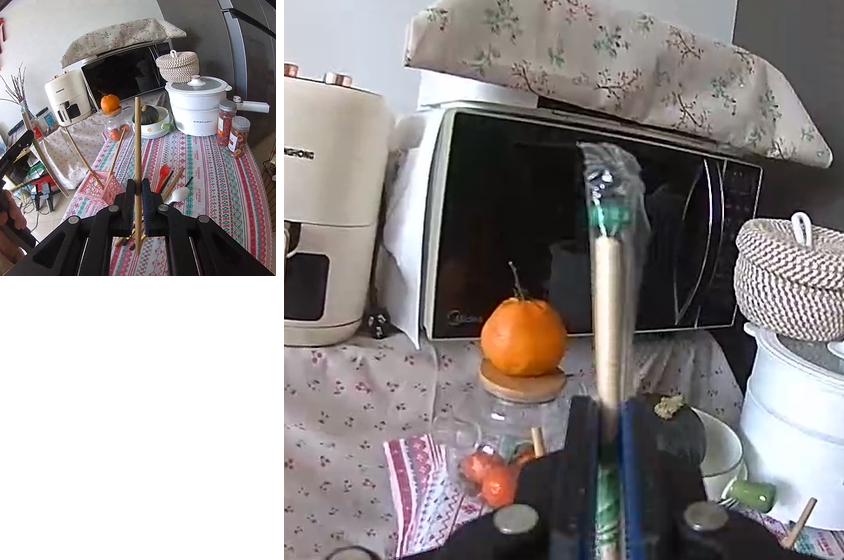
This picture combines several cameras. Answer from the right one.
Can you tell how far pixel column 425, row 357 is from the camera in millimetres?
=> Roughly 599mm.
Can you tell how far pixel column 825, row 451 is from the camera in millimetres?
=> Roughly 443mm.
Can you tell how far pixel column 478, row 407 is from the camera in millimetres?
=> Roughly 478mm.
